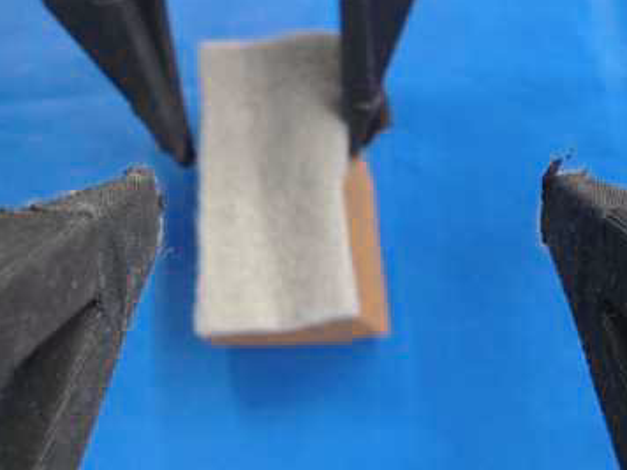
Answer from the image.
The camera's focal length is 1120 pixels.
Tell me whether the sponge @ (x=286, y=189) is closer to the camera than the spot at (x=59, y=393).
no
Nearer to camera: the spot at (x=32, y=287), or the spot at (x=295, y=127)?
the spot at (x=32, y=287)
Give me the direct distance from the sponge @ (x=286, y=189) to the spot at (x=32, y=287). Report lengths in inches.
8.8 in
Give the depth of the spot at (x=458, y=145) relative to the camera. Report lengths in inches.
15.9 in
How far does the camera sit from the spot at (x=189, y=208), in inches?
16.2 in
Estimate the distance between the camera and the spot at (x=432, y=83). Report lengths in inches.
16.4 in
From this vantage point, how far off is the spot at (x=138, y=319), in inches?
15.5 in
